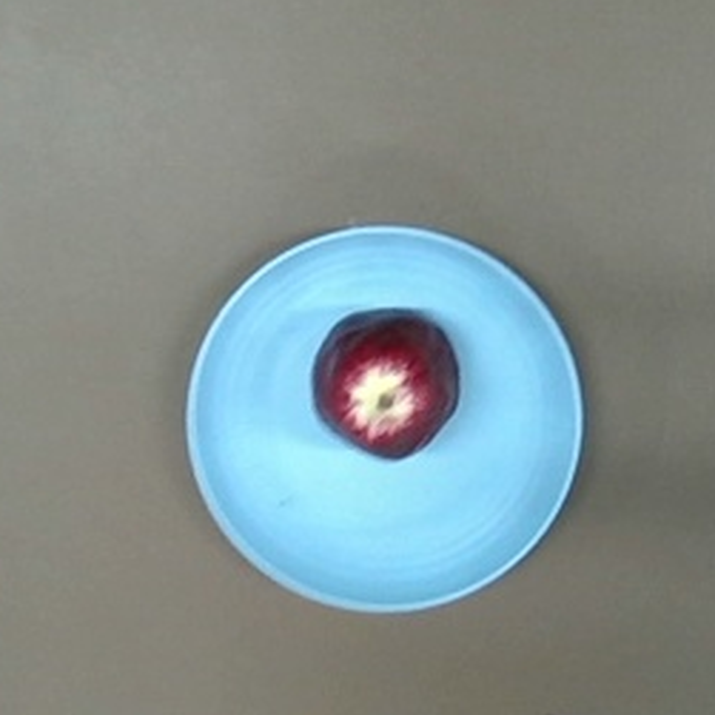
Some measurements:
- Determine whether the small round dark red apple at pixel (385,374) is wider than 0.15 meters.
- no
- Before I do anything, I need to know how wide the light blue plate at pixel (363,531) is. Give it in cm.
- Something like 20.2 centimeters.
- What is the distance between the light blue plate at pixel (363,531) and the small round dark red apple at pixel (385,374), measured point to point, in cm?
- Roughly 12.6 centimeters in a straight line.
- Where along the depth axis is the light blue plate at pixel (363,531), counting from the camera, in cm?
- It's roughly 59.3 centimeters from the lens.
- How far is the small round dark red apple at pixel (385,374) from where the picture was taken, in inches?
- Somewhere near 19.7 inches.
